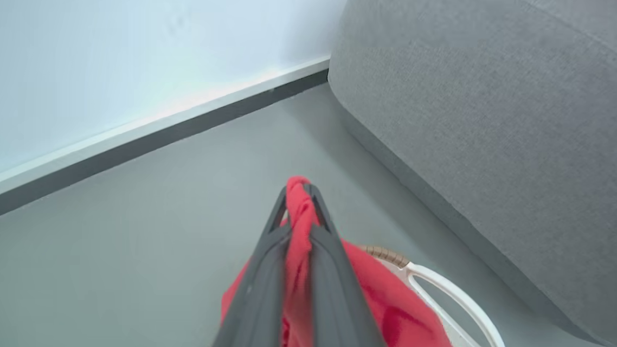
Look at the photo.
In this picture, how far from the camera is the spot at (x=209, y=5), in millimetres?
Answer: Estimated at 371 millimetres.
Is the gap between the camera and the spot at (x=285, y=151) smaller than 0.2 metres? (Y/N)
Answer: N
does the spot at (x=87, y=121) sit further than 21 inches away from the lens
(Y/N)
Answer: N
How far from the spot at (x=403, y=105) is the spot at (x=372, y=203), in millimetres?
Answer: About 194 millimetres, straight-line.
